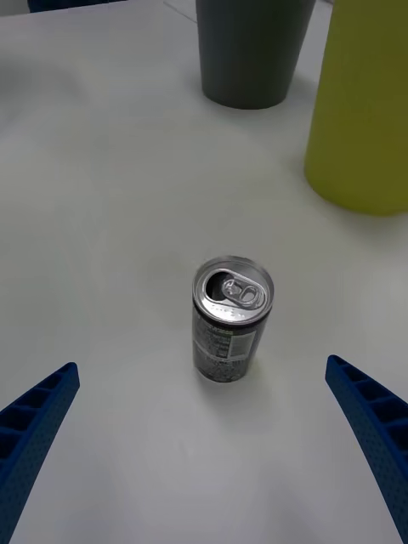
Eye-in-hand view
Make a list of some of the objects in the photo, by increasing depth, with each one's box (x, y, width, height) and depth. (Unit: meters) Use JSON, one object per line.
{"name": "small black can", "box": [192, 256, 83, 126], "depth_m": 0.207}
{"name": "yellow-green cup", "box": [305, 0, 103, 215], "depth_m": 0.358}
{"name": "dark gray cup", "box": [196, 0, 119, 109], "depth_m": 0.481}

